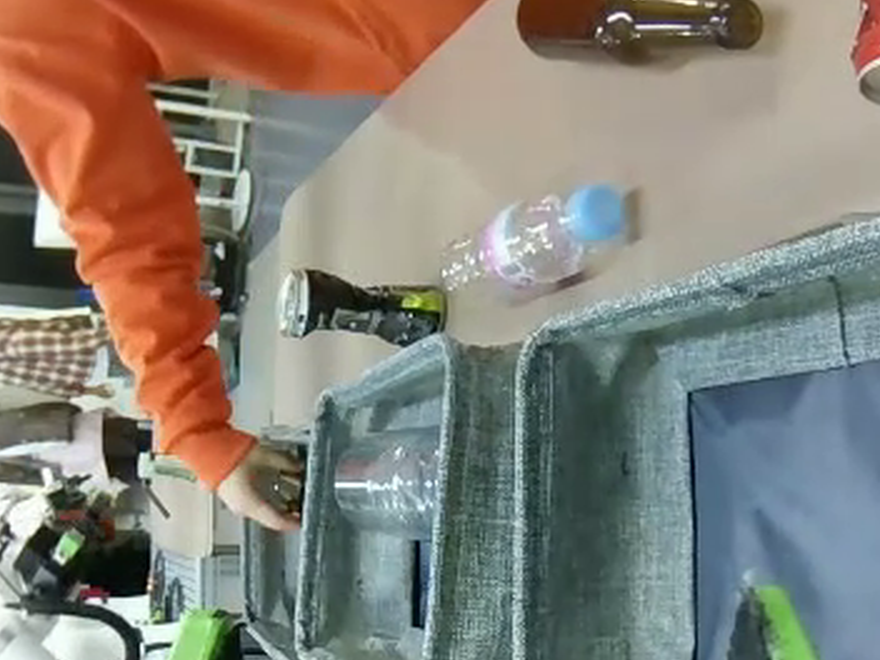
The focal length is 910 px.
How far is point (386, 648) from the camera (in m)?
0.699
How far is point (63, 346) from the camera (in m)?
4.629
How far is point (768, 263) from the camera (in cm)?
30.2
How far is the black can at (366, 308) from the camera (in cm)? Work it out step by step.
Actual size ≈ 13.3 cm
Edges: (281, 301), (445, 315)
Size in the image = √((445 - 281)² + (315 - 301)²) = 165 px
Distance from the camera = focal length × actual size / size in the image = 910 × 13.3 / 165 = 73.4 cm
